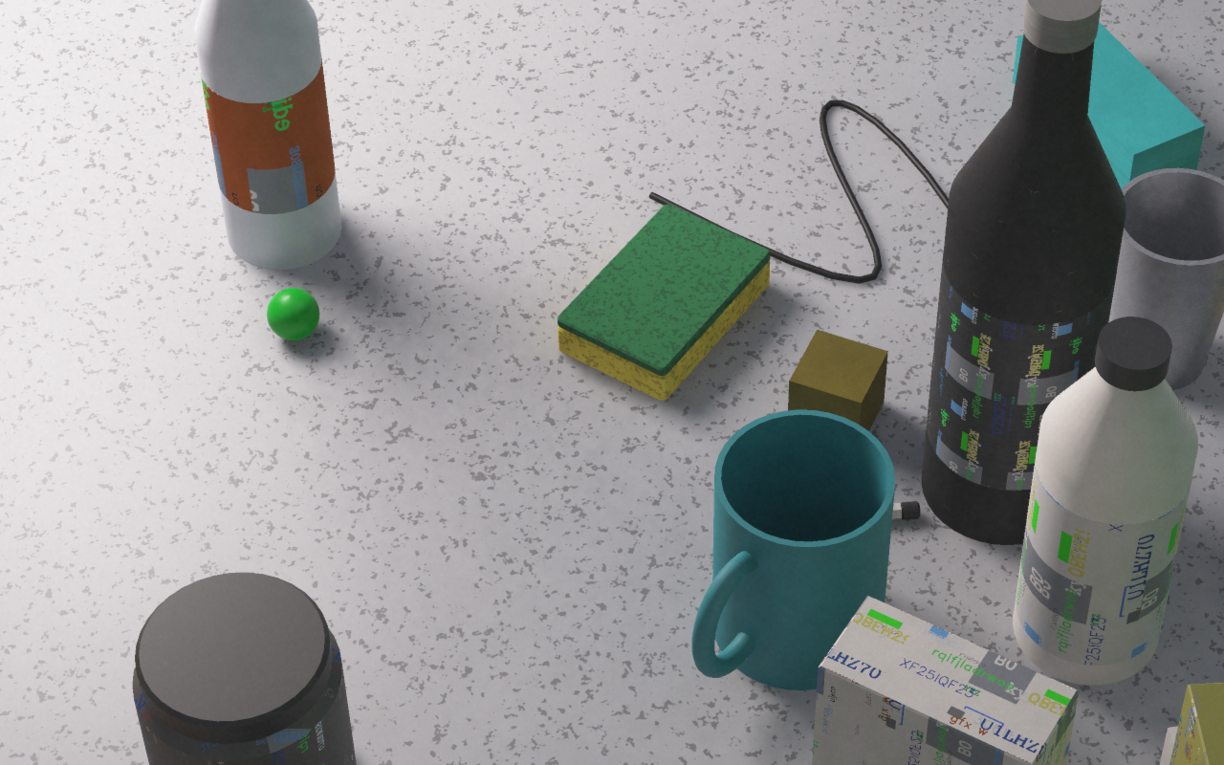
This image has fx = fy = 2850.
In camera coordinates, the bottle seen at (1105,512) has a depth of 1.19 m.
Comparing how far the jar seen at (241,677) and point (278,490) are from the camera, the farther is point (278,490).
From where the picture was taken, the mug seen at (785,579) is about 1.23 m away.
